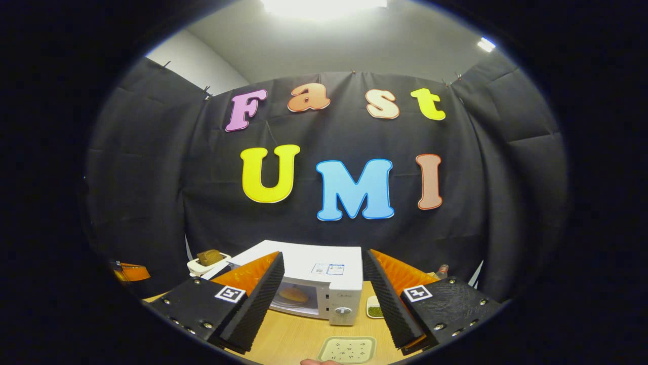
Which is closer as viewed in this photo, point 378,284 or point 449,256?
point 378,284

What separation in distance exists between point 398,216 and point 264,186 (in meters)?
0.652

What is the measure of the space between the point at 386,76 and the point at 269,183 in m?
1.008

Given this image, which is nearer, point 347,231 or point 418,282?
point 418,282

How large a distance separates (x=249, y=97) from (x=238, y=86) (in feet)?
4.651

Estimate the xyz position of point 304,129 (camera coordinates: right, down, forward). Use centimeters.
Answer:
(-10.1, -31.6, 74.3)

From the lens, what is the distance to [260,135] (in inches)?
29.79

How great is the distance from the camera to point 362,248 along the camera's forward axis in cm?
69.0

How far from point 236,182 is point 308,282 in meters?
0.648

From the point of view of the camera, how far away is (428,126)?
68.1cm

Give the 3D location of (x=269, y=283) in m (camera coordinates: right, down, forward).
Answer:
(-0.041, 0.082, 0.095)

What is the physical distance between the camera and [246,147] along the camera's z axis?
754 millimetres

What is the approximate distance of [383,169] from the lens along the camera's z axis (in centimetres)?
70.4

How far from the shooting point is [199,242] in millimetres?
661

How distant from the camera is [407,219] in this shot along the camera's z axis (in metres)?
0.674

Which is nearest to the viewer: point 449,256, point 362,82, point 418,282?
point 418,282

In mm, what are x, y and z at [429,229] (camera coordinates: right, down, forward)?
(513, 241, 649)

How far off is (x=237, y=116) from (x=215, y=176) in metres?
0.417

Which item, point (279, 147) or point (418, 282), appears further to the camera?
point (279, 147)

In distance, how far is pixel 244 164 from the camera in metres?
0.746

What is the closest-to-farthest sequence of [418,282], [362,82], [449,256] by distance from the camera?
[418,282] < [449,256] < [362,82]

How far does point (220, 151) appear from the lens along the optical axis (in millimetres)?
763

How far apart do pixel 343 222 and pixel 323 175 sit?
0.255 meters
